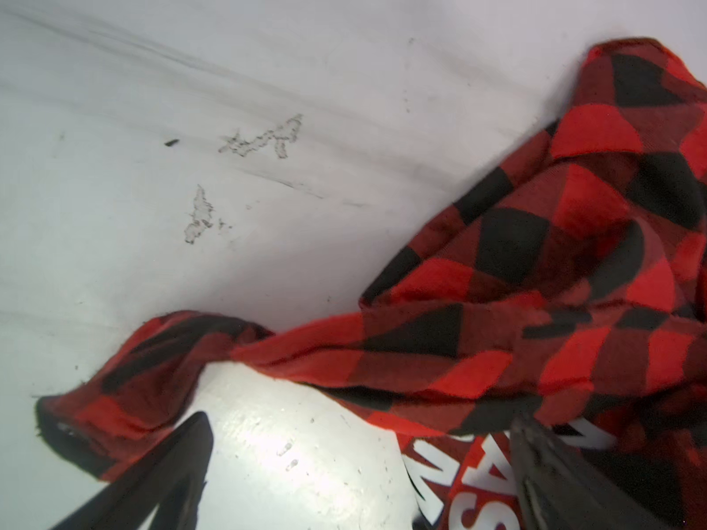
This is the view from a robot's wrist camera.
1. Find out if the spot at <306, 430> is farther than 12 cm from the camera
Yes.
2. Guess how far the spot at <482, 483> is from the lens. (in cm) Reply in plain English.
18.0 cm from the camera.
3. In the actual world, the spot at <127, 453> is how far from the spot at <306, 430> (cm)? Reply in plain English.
Estimated: 8.8 cm.
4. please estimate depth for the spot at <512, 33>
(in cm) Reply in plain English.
It's about 19.1 cm away.
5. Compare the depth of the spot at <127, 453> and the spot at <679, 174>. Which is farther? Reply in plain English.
That's the spot at <679, 174>.
